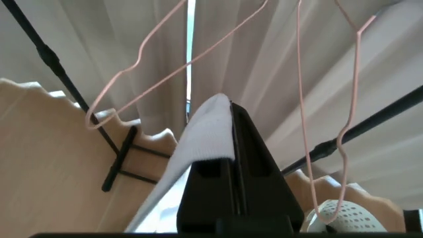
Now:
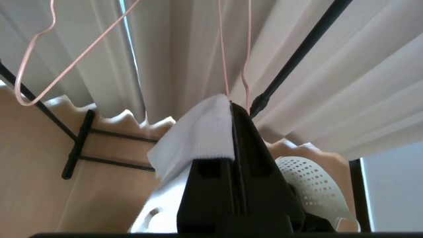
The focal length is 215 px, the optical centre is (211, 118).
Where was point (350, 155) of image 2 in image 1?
[405, 203]
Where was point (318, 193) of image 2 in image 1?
out of view
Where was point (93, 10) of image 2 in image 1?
[157, 40]
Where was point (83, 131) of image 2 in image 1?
[125, 146]
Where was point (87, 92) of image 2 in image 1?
[135, 107]
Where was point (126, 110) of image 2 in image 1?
[167, 128]
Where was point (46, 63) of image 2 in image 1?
[104, 82]
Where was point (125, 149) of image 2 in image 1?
[162, 167]
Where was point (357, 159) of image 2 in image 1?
[415, 210]
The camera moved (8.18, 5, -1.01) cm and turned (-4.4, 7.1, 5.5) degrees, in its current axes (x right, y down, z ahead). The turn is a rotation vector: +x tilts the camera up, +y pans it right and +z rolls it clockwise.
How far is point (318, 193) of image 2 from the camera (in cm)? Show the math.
Same point in image 1: out of view, so can't triangulate
Estimated depth ≈ 114.3 cm
